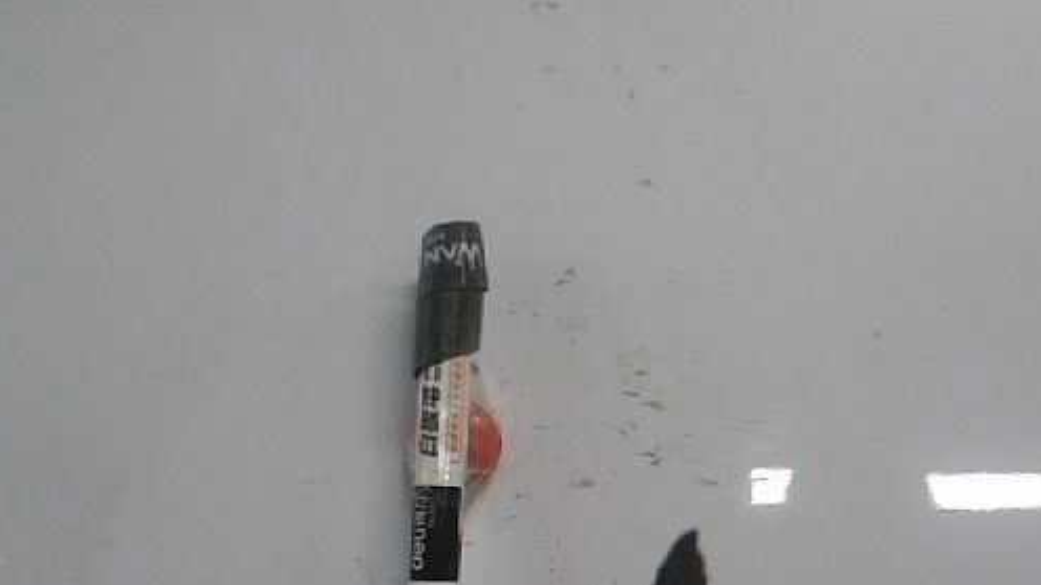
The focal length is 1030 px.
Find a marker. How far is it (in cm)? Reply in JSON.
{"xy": [452, 275], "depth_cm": 30.9}
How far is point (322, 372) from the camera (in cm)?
33.6
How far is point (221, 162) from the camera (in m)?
0.34
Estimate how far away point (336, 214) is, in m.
0.34
